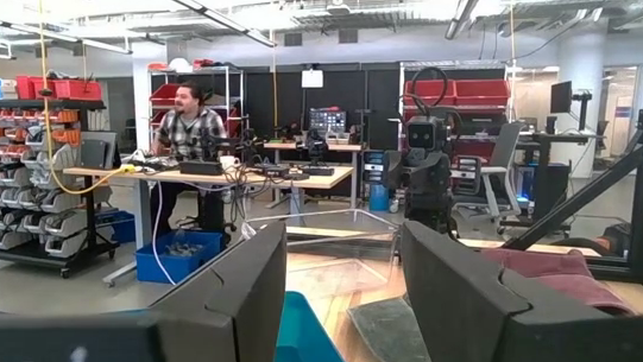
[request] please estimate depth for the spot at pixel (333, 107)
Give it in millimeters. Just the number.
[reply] 4290
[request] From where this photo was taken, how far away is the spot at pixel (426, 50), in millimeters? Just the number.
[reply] 4765
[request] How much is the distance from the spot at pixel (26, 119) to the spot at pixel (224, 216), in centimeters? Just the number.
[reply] 149.1
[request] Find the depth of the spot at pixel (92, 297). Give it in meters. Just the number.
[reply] 2.330
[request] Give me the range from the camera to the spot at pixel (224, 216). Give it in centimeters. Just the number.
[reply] 309.5
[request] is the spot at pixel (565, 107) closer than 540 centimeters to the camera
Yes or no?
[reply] yes
